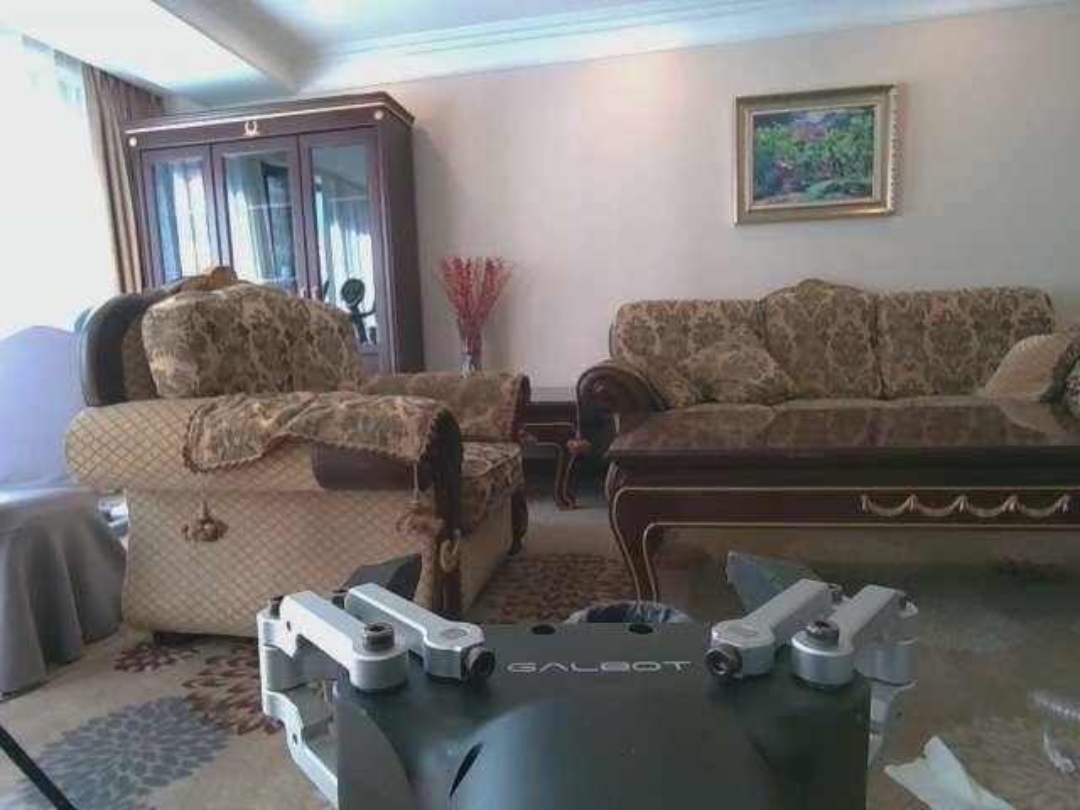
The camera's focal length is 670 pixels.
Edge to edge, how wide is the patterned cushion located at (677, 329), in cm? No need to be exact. 29 centimetres.
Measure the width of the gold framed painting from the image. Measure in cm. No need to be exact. 79 centimetres.
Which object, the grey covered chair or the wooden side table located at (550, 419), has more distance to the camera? The wooden side table.
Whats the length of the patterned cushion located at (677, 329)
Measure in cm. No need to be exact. 75 centimetres.
